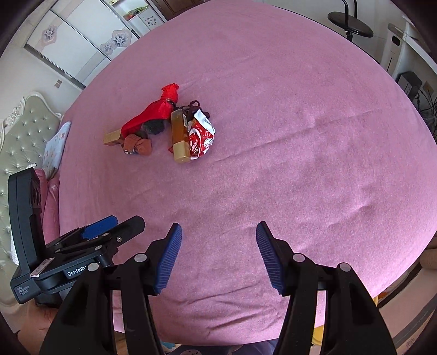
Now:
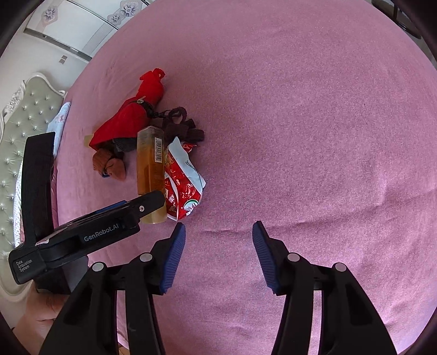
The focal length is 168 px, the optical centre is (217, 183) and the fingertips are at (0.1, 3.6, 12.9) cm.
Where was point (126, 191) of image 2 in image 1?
[152, 161]
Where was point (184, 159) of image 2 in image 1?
[204, 119]
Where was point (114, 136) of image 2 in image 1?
[150, 118]
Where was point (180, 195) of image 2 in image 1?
[202, 137]
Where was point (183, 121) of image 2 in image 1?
[199, 107]
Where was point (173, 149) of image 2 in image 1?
[196, 115]
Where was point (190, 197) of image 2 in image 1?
[207, 137]
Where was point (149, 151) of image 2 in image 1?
[181, 120]
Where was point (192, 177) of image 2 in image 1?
[208, 128]
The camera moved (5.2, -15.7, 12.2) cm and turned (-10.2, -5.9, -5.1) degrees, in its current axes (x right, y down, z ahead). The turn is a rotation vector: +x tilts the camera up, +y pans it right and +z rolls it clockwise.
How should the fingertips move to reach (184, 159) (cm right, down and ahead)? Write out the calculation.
Match in image 1: (204, 119)
Lens distortion: too large to triangulate
Depth ~ 16.9 cm
Right of the camera = (x - centre x) * depth / focal length = (184 - 217) * 16.9 / 168 = -3.3 cm
Down from the camera = (y - centre y) * depth / focal length = (159 - 183) * 16.9 / 168 = -2.4 cm
Offset = (right, down, depth) - fingertips = (-3.3, -2.4, 16.9) - (0.1, 3.6, 12.9) = (-3.4, -6.0, 4.0) cm
Between the fingers? no
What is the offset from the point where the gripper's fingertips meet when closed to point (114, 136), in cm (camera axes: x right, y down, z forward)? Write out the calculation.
Match in image 1: (150, 118)
Lens distortion: too large to triangulate
Depth ~ 21.7 cm
Right of the camera ~ -16.1 cm
Down from the camera ~ -7.2 cm
Offset = (right, down, depth) - fingertips = (-16.1, -7.2, 21.7) - (0.1, 3.6, 12.9) = (-16.2, -10.8, 8.8) cm
Between the fingers? no
